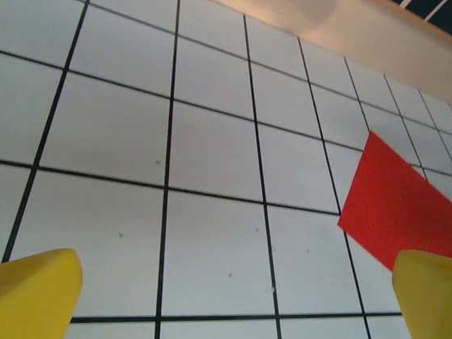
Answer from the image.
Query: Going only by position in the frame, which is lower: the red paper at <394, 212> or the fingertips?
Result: The fingertips.
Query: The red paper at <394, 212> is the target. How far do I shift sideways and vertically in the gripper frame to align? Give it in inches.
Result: 8.1 in right, 7.0 in down.
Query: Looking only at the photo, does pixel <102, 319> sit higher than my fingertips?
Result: No.
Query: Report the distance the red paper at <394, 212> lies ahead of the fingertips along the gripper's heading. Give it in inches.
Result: 10.1 in.
